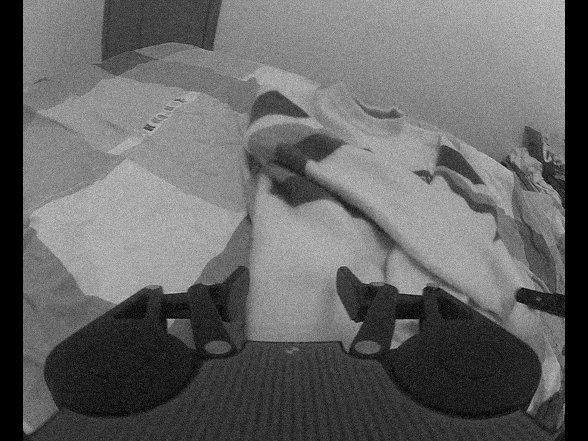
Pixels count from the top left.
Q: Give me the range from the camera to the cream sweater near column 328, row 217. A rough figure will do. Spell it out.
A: Twenty-six centimetres.
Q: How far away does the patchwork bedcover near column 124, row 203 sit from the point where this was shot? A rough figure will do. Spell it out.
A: Twenty-seven centimetres.
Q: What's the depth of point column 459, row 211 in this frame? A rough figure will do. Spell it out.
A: Thirty-seven centimetres.
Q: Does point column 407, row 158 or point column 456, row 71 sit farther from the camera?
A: Point column 456, row 71.
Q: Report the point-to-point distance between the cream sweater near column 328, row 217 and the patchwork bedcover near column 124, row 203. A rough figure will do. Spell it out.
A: Twenty-four centimetres.
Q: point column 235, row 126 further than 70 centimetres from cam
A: No.
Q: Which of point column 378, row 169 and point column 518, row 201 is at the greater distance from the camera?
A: Point column 518, row 201.
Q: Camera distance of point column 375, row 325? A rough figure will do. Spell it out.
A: Seven centimetres.
